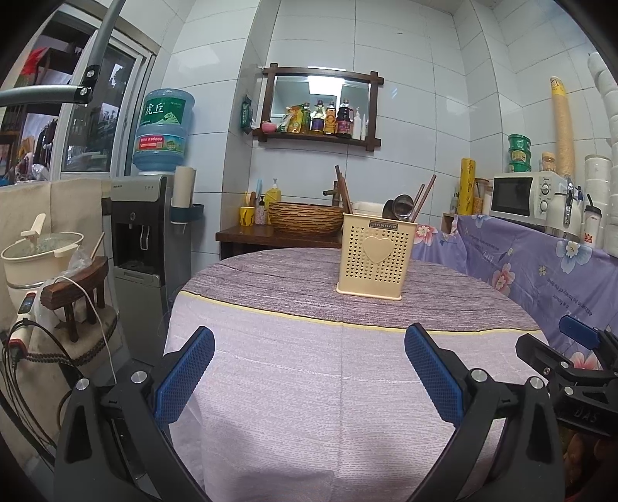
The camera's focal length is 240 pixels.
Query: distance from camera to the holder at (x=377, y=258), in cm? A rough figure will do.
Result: approximately 43 centimeters
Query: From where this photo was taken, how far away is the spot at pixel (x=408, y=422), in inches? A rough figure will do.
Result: approximately 7 inches
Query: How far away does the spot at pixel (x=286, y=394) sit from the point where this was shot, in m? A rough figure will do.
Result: approximately 0.20 meters
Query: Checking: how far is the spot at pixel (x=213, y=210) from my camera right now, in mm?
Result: approximately 1058 millimeters
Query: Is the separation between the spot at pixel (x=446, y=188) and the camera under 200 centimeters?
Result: yep
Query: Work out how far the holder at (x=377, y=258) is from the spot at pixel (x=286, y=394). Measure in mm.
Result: approximately 305 millimeters
